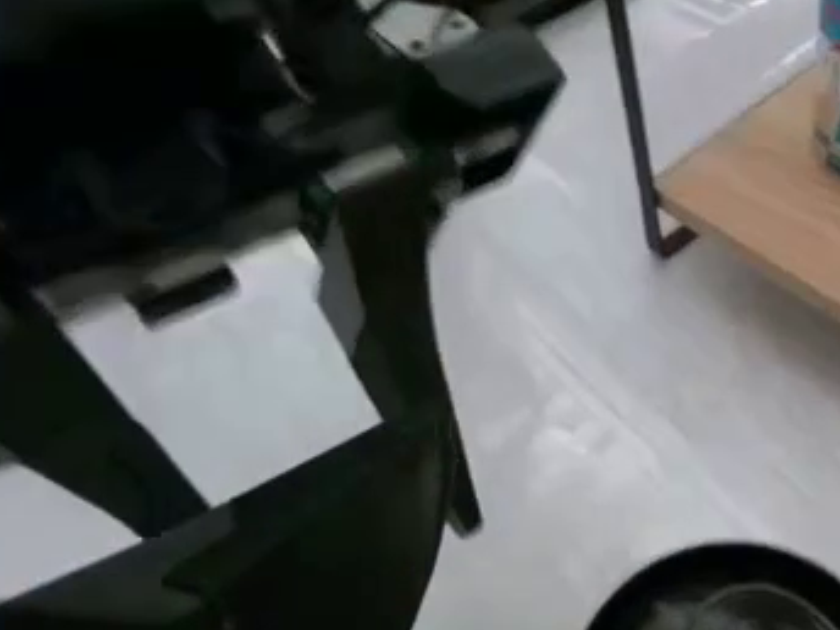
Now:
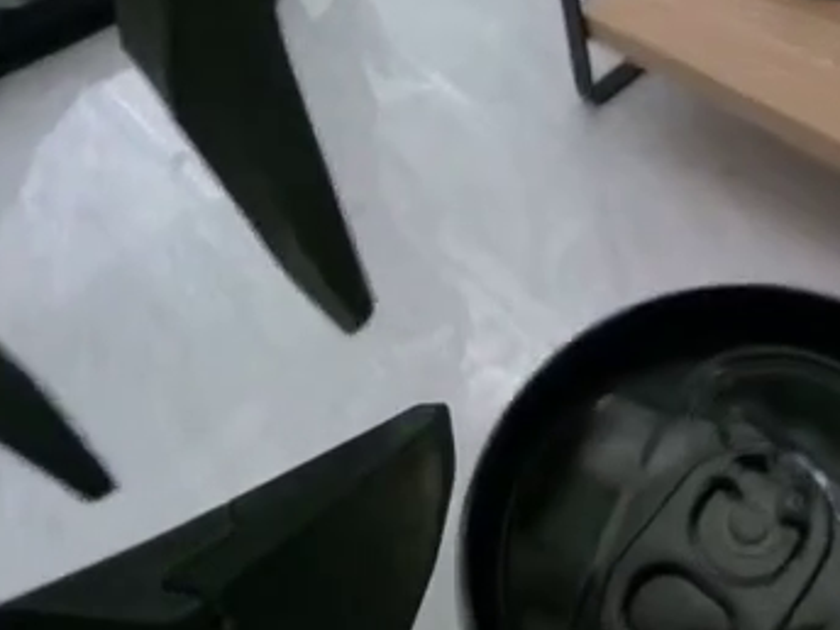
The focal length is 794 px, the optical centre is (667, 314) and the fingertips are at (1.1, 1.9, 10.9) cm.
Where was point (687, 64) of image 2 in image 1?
[738, 241]
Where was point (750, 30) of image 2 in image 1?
[794, 210]
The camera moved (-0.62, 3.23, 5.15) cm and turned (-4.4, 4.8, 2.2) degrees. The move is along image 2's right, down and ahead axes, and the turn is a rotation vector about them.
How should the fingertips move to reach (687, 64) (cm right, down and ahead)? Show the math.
Match in image 1: (738, 241)
Lens distortion: small
Without the rotation = (738, 241) rotated by (4.4, -4.8, -2.2) degrees = (668, 178)
Disparity in y = 178 - 64 = 114 px
Pixels from centre = 178 - 314 = -136 px
Depth = (focal length × move down - pixels from centre × move ahead) / disparity = (794 × 3.23 - (-136) × 5.15) / 114 = (2564.62 - (-700.4)) / 114 = 3265.02 / 114 = 28.6 cm
Right of the camera = (x - centre x) × depth / focal length = (687 - 667) × 28.6 / 794 = 0.7 cm
Down from the camera = (y - centre y) × depth / focal length = (64 - 314) × 28.6 / 794 = -9.0 cm
Offset = (right, down, depth) - fingertips = (0.7, -9.0, 28.6) - (1.1, 1.9, 10.9) = (-0.4, -10.9, 17.7) cm
Between the fingers? no
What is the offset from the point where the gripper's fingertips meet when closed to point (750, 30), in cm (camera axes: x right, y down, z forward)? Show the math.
Match in image 1: (794, 210)
Lens distortion: small
Without the rotation = (794, 210) rotated by (4.4, -4.8, -2.2) degrees = (722, 145)
Disparity in y = 145 - 30 = 115 px
Pixels from centre = 145 - 314 = -169 px
Depth = (focal length × move down - pixels from centre × move ahead) / disparity = (794 × 3.23 - (-169) × 5.15) / 115 = (2564.62 - (-870.35)) / 115 = 3434.97 / 115 = 29.9 cm
Right of the camera = (x - centre x) × depth / focal length = (750 - 667) × 29.9 / 794 = 3.1 cm
Down from the camera = (y - centre y) × depth / focal length = (30 - 314) × 29.9 / 794 = -10.7 cm
Offset = (right, down, depth) - fingertips = (3.1, -10.7, 29.9) - (1.1, 1.9, 10.9) = (2.0, -12.6, 19.0) cm
Between the fingers? no
